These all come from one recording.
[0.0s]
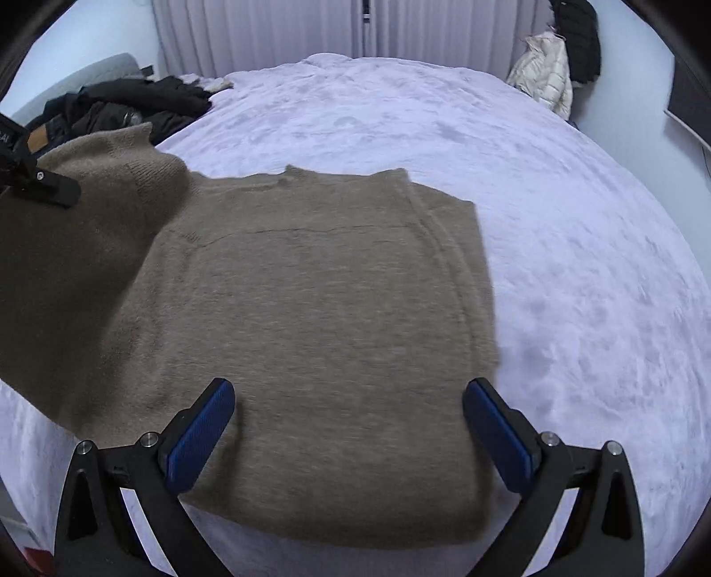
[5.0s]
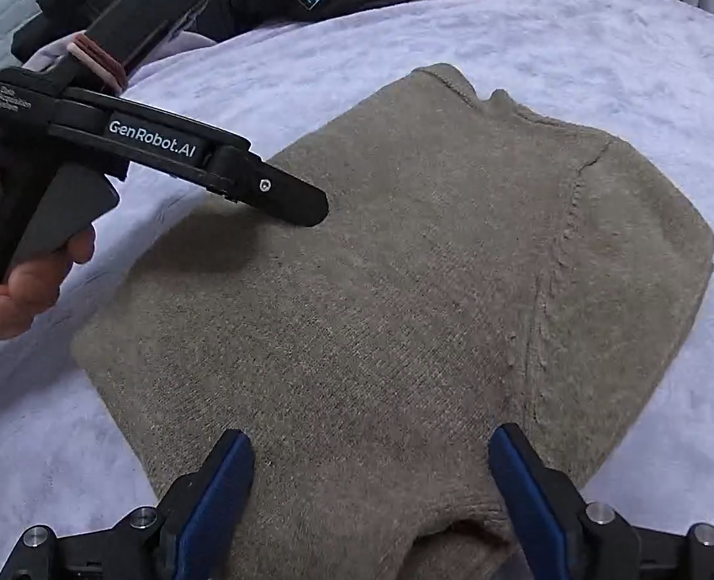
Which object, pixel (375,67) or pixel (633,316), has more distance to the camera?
pixel (375,67)
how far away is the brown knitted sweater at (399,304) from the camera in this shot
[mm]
around 145 millimetres
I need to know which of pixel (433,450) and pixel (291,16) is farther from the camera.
pixel (291,16)
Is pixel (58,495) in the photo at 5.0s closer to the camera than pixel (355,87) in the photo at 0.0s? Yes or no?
yes
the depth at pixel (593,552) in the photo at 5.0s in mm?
around 55 millimetres
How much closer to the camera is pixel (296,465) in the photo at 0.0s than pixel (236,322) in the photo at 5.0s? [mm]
45 millimetres
